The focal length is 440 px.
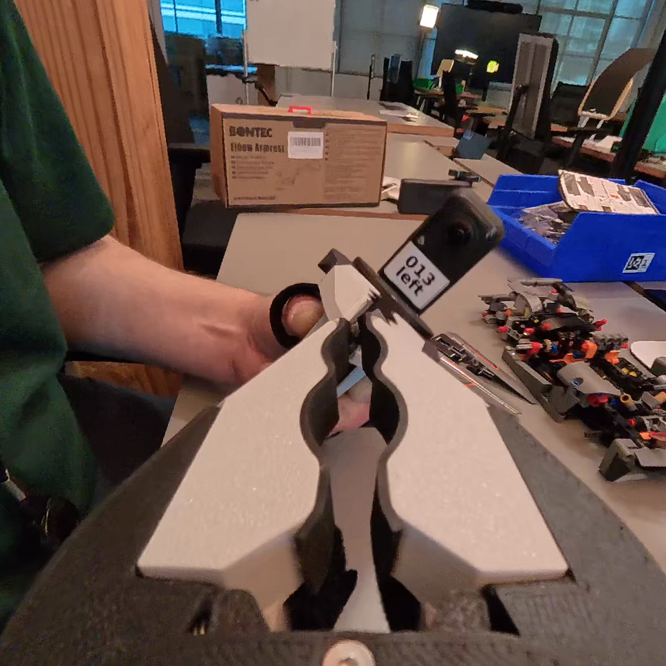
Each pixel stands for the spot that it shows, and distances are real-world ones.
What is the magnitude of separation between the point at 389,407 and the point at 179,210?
1.095 metres

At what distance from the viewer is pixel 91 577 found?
2.42 inches

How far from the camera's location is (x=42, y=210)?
34.9 cm

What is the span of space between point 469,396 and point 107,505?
73mm

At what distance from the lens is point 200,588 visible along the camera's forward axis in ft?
0.195

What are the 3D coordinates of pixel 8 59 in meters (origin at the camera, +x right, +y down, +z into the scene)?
(-0.201, -0.169, 0.302)

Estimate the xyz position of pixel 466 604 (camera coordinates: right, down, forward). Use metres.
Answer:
(0.018, 0.036, 0.055)

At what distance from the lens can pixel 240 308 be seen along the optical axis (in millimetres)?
344

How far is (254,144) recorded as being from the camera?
2.448 ft

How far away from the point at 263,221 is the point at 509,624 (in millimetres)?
753

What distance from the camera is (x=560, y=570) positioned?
0.060 metres

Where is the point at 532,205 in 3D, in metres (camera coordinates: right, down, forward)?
(0.350, -0.216, 0.765)

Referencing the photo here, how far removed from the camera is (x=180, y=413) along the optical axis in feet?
1.154

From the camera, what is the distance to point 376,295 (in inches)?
9.81

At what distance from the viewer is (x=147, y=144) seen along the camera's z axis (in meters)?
0.717
